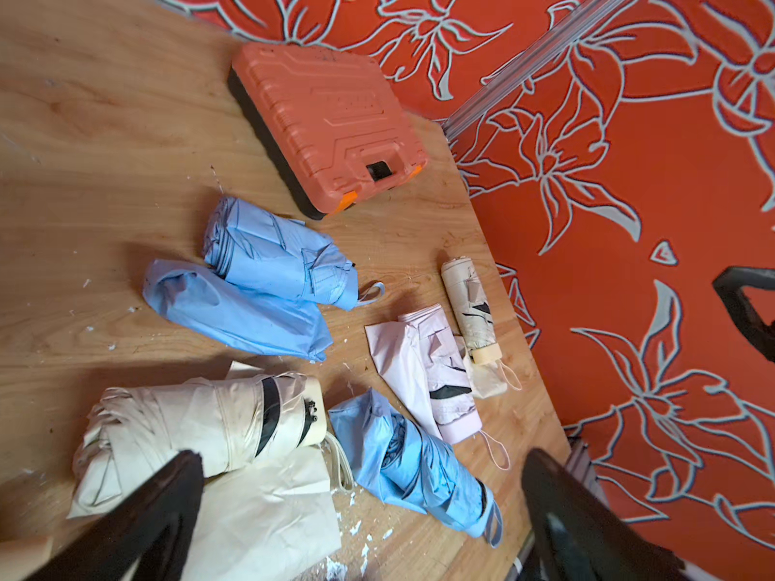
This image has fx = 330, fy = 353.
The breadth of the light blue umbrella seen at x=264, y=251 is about 74 mm.
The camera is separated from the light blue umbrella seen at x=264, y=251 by 287 mm.
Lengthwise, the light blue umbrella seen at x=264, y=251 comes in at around 160 mm.
